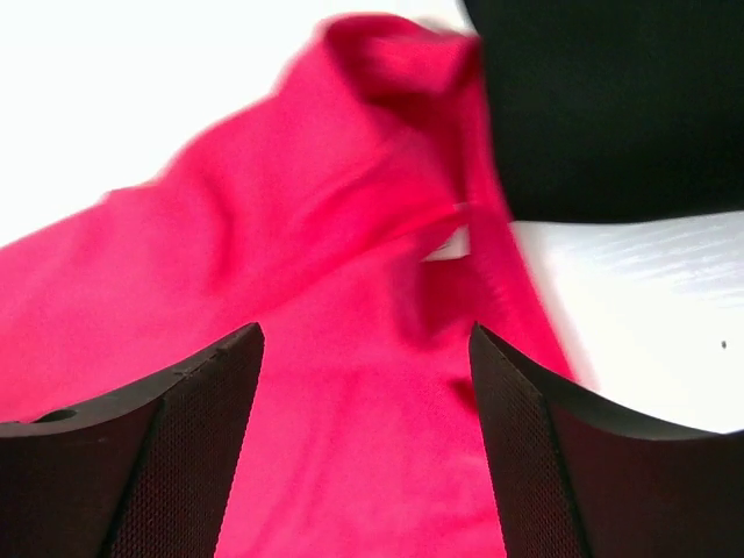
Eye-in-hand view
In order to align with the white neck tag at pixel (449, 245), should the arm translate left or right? Right.
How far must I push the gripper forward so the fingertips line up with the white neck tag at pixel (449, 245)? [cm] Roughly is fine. 7 cm.
